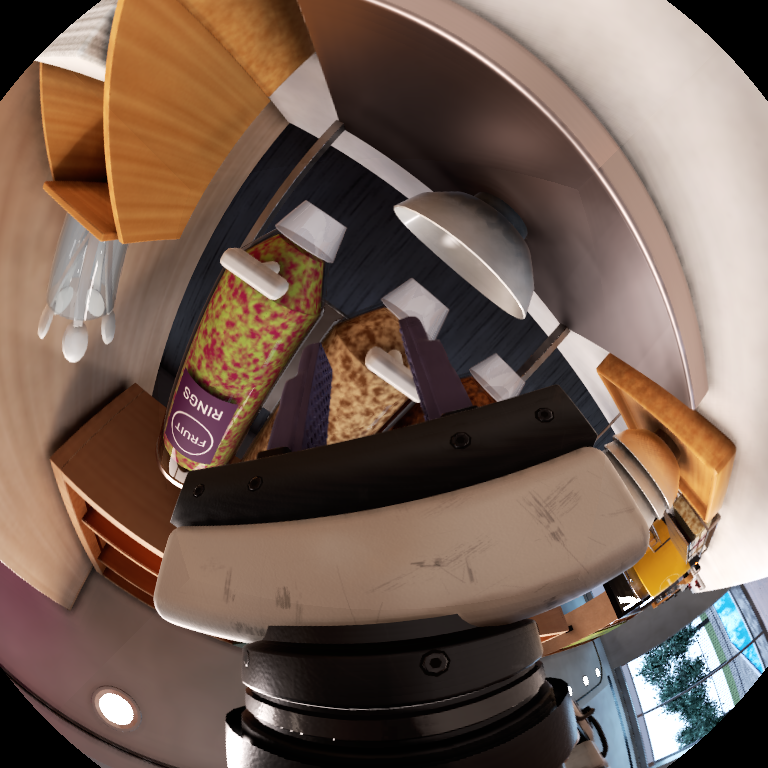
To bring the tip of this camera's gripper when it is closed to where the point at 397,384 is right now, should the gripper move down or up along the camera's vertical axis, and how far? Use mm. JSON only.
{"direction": "down", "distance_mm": 20}

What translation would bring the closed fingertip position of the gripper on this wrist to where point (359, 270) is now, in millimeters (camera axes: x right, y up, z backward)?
(-141, 684, -1533)

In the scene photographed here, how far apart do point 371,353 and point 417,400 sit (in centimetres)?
4.8

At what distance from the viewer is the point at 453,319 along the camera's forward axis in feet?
6.026

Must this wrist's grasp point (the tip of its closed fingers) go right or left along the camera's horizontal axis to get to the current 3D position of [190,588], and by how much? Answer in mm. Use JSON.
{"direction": "left", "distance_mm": 32}

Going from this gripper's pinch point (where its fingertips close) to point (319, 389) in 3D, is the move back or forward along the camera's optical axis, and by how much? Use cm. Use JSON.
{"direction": "back", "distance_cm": 2.8}

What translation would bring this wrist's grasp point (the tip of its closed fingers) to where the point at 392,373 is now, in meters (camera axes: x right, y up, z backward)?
(0.016, -0.013, -0.045)

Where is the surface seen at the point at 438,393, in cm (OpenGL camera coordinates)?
(1.8, -0.3, -9.1)

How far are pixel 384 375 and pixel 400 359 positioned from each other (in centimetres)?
3.2

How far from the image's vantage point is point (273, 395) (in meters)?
0.381

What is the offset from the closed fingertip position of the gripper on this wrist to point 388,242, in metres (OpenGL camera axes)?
(0.038, 0.843, -1.457)

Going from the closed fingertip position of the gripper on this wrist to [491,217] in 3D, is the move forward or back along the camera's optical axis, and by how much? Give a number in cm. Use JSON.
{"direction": "forward", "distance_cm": 2.3}

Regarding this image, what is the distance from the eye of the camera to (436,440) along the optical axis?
6.2cm

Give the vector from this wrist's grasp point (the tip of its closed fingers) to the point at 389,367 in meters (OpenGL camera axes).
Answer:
(0.014, -0.009, -0.044)

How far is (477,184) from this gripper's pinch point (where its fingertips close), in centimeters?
18.2

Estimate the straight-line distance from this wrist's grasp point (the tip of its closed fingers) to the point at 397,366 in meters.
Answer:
0.053

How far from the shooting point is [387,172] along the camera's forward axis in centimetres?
43.6

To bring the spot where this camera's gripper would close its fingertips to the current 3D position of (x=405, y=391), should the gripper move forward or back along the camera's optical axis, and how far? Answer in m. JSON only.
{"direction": "forward", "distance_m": 0.052}

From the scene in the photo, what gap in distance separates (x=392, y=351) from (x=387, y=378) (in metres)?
0.045

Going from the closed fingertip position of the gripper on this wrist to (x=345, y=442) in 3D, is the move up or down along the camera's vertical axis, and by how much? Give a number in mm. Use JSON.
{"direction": "down", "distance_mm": 34}
